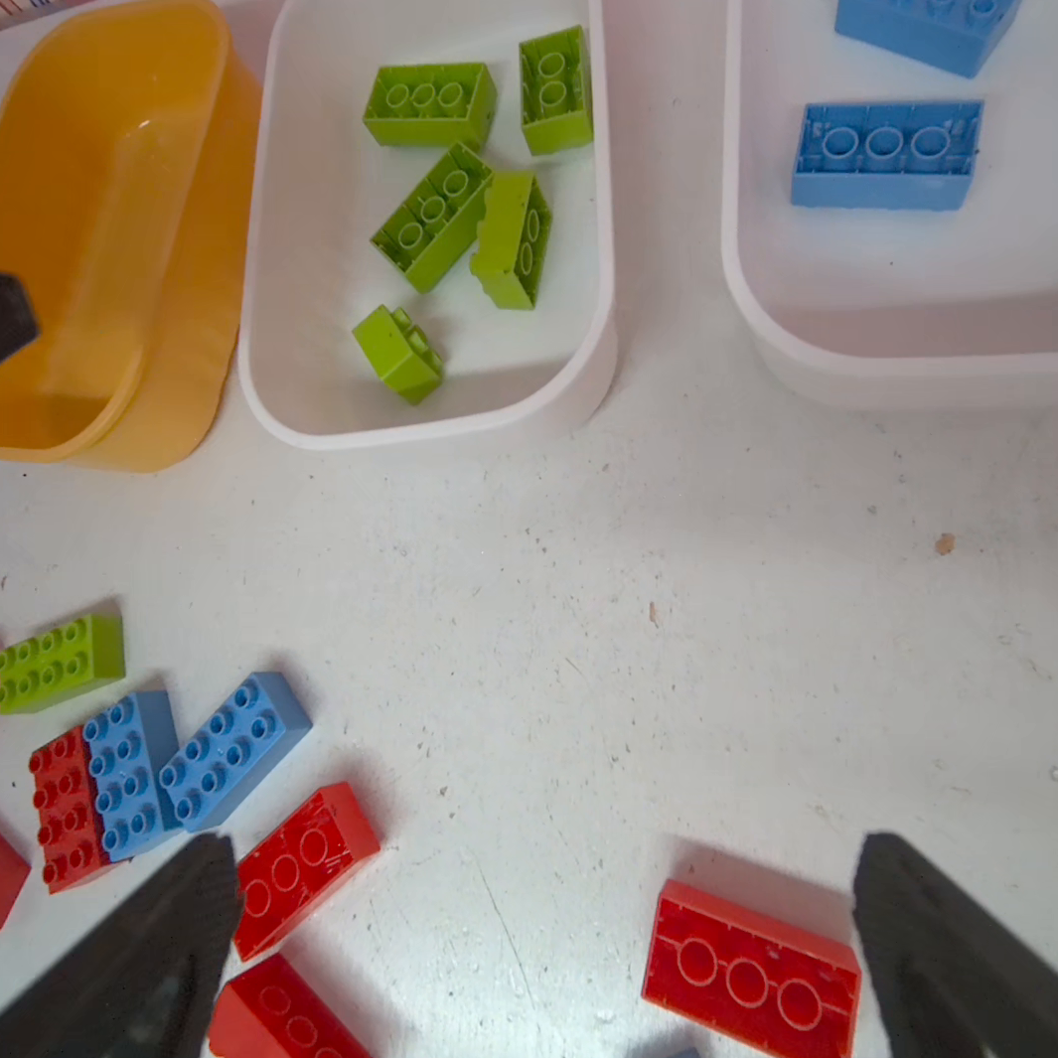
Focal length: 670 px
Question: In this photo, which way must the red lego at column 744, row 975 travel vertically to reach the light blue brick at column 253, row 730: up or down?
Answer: Up

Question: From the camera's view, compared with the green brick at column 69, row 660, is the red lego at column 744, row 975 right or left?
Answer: Right

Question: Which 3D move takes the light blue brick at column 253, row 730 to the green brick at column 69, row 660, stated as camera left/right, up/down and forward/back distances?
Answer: Left 109mm, then up 19mm, then forward 40mm

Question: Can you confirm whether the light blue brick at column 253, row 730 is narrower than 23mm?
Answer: No

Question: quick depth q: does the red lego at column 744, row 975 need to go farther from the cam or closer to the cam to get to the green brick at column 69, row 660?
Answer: Farther

